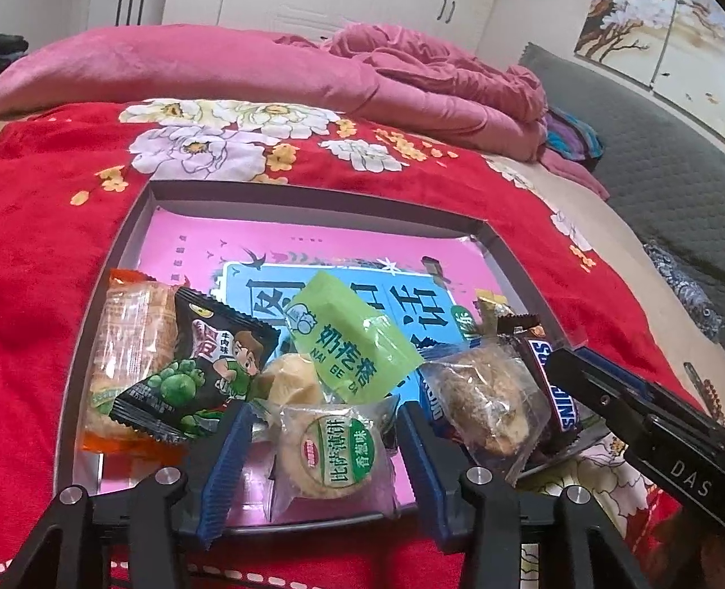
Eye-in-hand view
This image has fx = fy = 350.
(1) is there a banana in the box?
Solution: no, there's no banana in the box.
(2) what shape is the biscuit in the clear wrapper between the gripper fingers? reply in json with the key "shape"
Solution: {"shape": "round"}
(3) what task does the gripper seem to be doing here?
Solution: it seems to be reaching in to pick up a packaged snack from the box.
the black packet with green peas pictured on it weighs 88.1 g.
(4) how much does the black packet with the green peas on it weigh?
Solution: it weighs 88.1 g.
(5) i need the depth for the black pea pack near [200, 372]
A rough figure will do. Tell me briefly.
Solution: Close to 4 in.
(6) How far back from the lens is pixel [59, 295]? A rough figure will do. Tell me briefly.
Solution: It's 6 in away.
